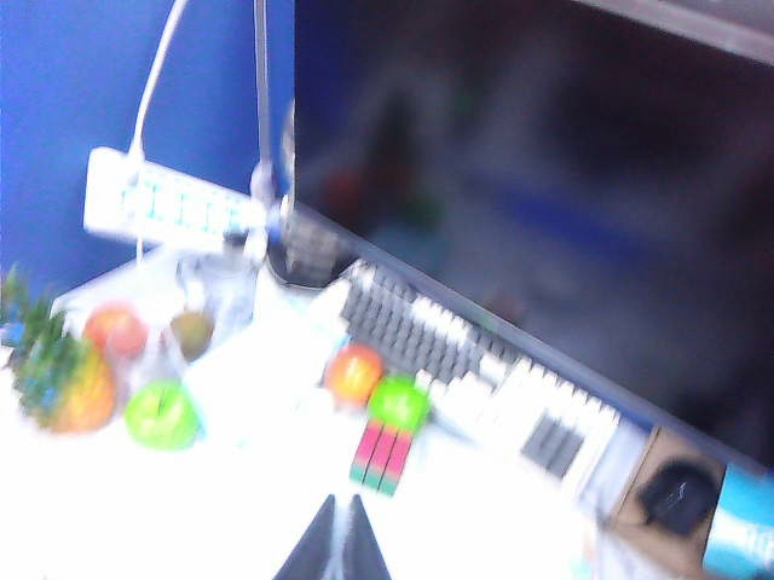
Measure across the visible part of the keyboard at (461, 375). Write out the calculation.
Actual size ≈ 43.7 cm
Opposite edges: (322, 292), (599, 458)
Size in pixels = √((599 − 322)² + (458 − 292)²) = 323 px
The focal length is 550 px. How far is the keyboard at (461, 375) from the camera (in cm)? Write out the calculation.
Distance from the camera = focal length × actual size / size in pixels = 550 × 43.7 / 323 = 74.4 cm
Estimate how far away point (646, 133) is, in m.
0.429
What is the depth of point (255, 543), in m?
0.597
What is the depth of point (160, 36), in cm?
70.8
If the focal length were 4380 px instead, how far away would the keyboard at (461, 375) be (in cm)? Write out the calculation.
Distance from the camera = focal length × actual size / size in pixels = 4380 × 43.7 / 323 = 592.6 cm
